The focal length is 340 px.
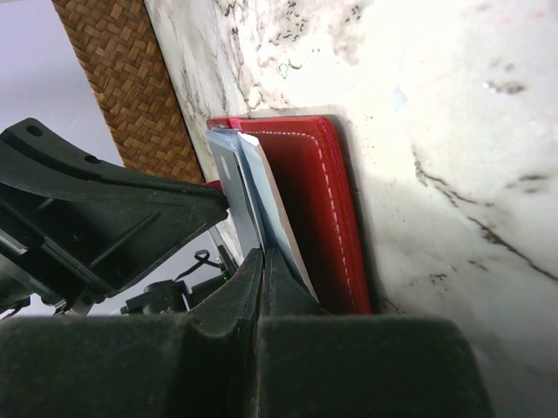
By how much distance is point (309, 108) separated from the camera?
82 millimetres

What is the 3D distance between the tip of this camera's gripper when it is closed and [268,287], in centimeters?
5.1

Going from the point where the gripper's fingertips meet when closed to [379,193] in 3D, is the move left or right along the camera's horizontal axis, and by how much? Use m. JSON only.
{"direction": "right", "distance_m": 0.025}

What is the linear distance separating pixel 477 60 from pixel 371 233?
44 millimetres

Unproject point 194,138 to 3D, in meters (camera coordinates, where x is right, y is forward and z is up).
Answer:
(-0.090, 0.357, 0.076)

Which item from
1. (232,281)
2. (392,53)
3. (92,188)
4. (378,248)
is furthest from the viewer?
(92,188)

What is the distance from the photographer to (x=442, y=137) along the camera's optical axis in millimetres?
47

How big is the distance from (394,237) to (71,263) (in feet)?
0.59

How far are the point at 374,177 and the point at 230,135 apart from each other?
8.4cm

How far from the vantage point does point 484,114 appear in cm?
4.0

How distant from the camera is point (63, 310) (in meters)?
0.18

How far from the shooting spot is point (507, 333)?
0.160 feet

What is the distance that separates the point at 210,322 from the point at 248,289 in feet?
0.08

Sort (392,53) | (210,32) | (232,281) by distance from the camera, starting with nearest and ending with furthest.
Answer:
(392,53) → (232,281) → (210,32)

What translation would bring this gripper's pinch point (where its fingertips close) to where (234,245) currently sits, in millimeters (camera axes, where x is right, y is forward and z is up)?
(-44, 224, -17)

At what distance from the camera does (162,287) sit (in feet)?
1.52

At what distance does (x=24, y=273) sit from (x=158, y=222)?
0.231ft

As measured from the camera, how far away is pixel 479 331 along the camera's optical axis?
54 millimetres

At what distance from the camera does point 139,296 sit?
0.45m

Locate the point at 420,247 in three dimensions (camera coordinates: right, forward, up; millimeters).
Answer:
(25, 61, -7)

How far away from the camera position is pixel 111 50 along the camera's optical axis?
0.34 meters

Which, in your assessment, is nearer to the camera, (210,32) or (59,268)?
(210,32)

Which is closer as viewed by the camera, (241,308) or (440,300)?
(440,300)

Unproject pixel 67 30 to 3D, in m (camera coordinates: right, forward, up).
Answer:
(-0.203, 0.322, 0.172)

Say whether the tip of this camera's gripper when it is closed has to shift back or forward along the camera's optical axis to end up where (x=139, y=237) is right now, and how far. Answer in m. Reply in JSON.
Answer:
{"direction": "forward", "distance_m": 0.043}

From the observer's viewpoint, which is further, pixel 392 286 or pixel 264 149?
pixel 264 149

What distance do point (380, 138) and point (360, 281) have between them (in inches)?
1.51
